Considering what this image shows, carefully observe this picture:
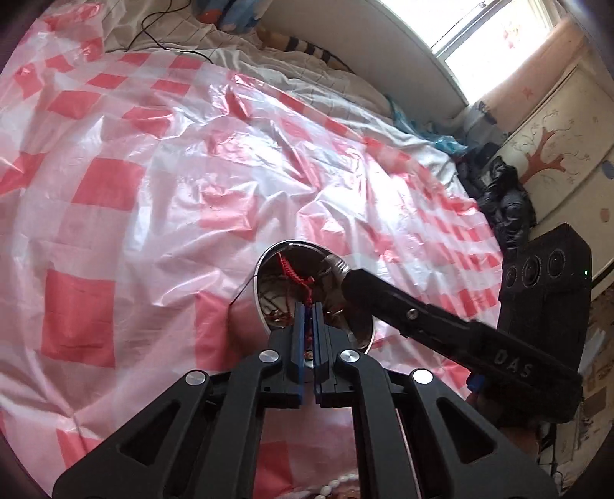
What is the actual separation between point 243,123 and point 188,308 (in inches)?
10.93

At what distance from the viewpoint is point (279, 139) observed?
325mm

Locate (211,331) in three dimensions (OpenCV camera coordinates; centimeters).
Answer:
(-6.2, 5.4, 14.2)

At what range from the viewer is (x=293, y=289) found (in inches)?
7.70

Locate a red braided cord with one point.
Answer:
(294, 273)

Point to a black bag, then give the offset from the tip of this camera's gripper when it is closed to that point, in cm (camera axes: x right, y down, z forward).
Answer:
[503, 200], offset (84.9, -24.9, 60.3)

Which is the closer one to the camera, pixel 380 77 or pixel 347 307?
pixel 347 307

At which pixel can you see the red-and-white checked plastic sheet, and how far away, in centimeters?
(154,184), 16.4 centimeters

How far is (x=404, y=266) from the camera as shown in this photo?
320 mm

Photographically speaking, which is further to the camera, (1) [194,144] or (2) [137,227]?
(1) [194,144]

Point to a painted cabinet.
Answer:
(560,146)

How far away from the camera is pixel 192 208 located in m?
0.18

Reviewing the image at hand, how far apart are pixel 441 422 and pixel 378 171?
0.49 m

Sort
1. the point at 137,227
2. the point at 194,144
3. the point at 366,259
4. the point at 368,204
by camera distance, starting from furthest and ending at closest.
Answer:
the point at 368,204 → the point at 366,259 → the point at 194,144 → the point at 137,227

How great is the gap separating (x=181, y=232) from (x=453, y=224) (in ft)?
2.33

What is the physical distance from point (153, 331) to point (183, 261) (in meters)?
0.05

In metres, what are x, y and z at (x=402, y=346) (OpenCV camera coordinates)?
(0.105, 0.104, 0.225)

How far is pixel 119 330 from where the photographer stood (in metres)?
0.10

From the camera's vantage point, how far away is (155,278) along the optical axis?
0.13 m

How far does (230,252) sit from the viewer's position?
183mm

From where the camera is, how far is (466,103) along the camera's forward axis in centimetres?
91.7

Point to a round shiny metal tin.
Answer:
(363, 330)
